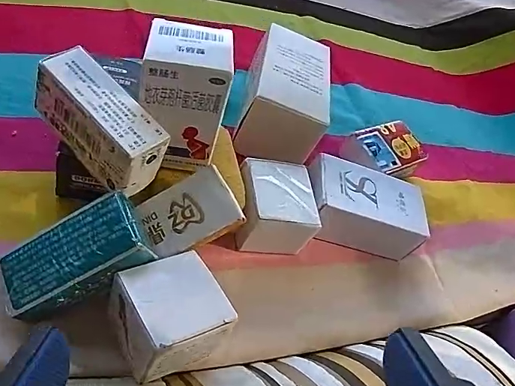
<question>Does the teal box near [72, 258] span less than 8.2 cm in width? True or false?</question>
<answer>true</answer>
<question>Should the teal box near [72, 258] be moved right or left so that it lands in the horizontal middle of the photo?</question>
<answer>right</answer>
